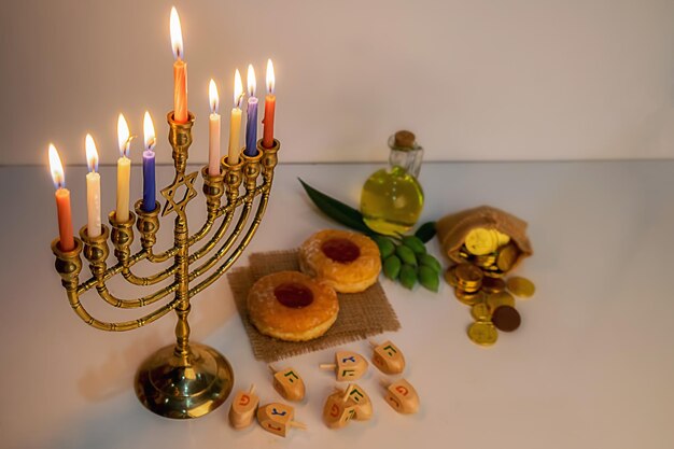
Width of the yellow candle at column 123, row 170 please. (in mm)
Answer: 10 millimeters.
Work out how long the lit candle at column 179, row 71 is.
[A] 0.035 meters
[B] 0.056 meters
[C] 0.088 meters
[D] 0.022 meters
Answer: C
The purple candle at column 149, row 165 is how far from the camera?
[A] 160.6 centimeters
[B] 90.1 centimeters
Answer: B
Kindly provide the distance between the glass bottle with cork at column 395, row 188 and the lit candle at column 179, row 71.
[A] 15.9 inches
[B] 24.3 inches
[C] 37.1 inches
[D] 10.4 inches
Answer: A
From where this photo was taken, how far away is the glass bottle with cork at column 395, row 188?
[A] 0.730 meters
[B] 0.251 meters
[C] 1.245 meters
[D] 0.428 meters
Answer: C
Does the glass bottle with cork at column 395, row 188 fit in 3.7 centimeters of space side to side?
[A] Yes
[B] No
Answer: B
